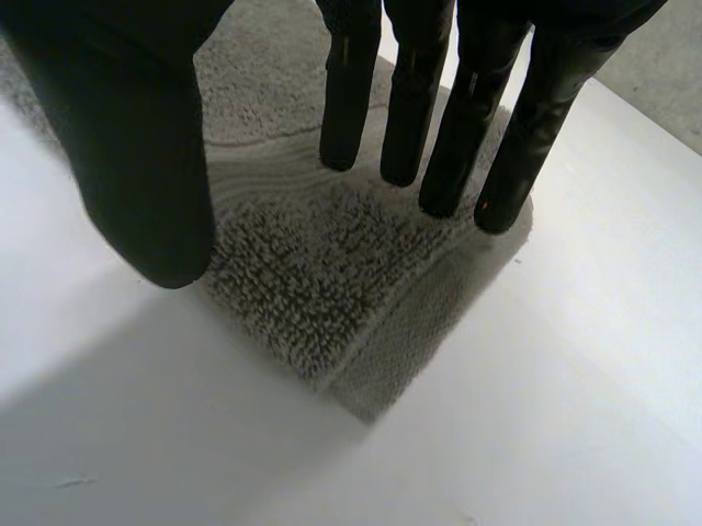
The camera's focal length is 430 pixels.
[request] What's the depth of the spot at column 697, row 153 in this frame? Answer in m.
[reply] 0.568 metres
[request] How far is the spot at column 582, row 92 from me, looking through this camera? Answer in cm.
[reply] 54.8 centimetres
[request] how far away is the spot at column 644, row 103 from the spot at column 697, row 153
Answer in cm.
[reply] 9.5 centimetres
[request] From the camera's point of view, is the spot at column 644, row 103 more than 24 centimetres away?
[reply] yep
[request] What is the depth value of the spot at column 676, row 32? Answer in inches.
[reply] 21.0 inches
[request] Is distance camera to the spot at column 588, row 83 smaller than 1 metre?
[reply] yep
